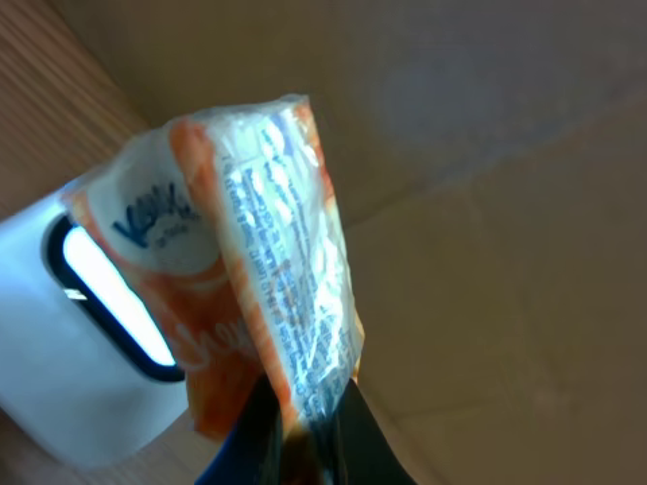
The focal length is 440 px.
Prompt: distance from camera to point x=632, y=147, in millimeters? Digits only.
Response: 165

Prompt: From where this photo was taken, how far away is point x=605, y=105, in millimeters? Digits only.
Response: 162

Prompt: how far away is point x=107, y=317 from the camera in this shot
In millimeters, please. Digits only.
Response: 142

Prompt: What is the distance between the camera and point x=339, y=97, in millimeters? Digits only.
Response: 210

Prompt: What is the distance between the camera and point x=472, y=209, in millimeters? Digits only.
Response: 210

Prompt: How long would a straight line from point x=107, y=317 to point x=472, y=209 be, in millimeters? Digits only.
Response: 162

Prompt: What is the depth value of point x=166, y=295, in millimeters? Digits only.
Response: 85

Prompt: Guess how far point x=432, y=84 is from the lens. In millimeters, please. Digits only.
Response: 187

